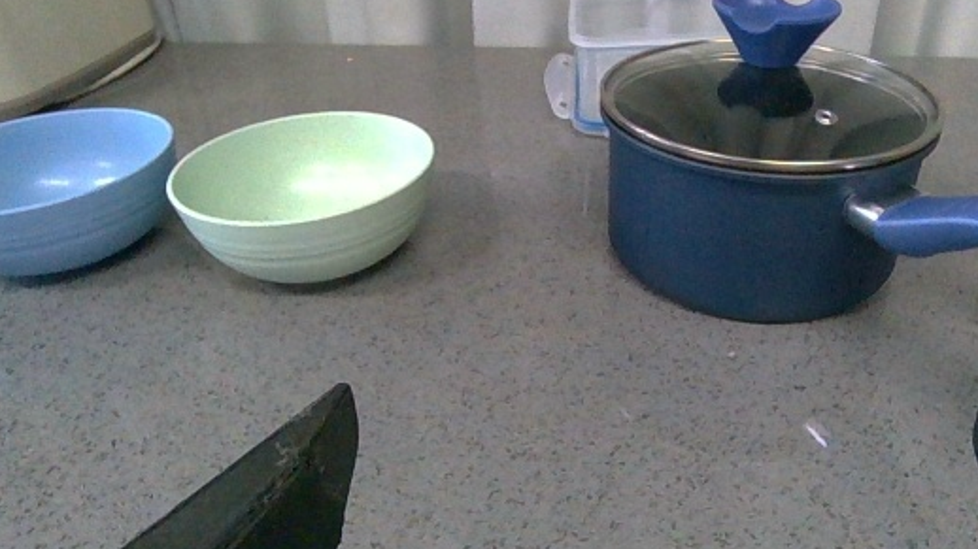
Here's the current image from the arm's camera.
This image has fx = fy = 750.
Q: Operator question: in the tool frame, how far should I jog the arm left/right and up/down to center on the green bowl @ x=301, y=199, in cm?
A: Aligning the claw with the green bowl @ x=301, y=199 in gripper coordinates takes 18.0 cm left and 13.3 cm down.
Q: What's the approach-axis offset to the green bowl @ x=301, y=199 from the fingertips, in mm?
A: The green bowl @ x=301, y=199 is 320 mm ahead.
